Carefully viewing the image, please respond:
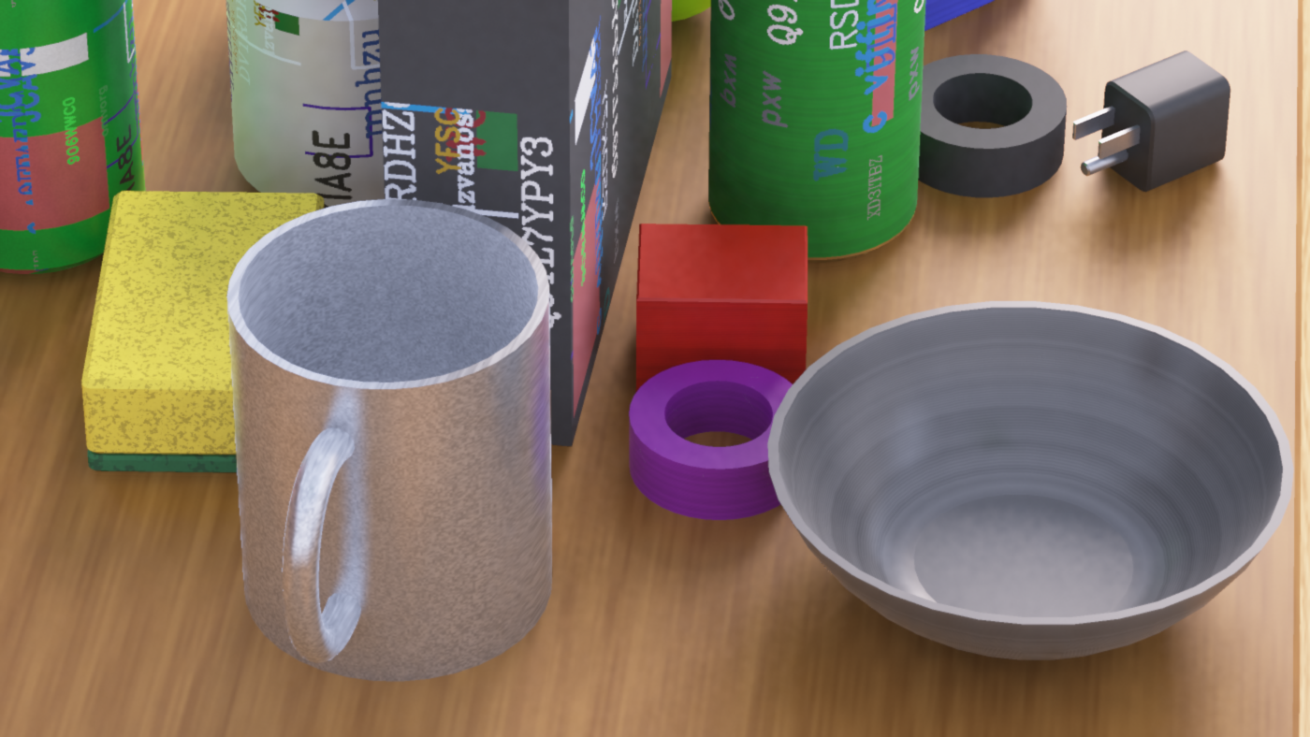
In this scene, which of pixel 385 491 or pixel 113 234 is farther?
pixel 113 234

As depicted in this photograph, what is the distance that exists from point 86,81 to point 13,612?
18.1cm

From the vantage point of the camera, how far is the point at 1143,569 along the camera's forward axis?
146.2 cm

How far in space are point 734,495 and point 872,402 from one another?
0.05m

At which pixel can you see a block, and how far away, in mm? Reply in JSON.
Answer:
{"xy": [721, 296], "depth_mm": 1513}

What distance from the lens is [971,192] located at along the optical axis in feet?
5.30

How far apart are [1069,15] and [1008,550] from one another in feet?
0.95

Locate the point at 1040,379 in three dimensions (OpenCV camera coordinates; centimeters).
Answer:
(11.4, 0.3, 150.1)

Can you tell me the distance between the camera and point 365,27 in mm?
1556

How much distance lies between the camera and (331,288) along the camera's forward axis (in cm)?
144.6

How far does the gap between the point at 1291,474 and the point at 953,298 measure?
0.17 m

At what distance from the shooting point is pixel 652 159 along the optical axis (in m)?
1.63

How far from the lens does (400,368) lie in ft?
4.82

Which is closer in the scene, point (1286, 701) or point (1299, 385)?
point (1286, 701)

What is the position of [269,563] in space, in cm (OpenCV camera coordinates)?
(-10.8, 5.5, 142.3)

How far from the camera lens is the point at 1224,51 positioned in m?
1.69

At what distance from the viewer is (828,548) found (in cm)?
140.8
